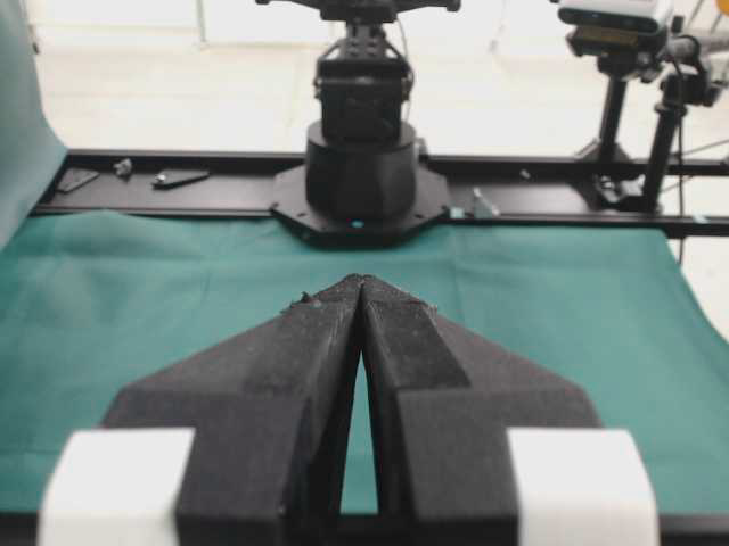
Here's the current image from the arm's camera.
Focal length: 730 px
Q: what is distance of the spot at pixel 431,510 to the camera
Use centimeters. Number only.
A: 5.1
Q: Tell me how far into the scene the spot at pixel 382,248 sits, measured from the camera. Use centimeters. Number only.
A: 70.8
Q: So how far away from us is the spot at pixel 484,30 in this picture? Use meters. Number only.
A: 3.545
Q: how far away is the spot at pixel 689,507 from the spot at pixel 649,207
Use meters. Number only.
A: 0.421
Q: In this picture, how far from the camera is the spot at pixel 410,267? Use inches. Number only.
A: 26.7
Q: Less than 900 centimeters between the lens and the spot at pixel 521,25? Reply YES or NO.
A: YES
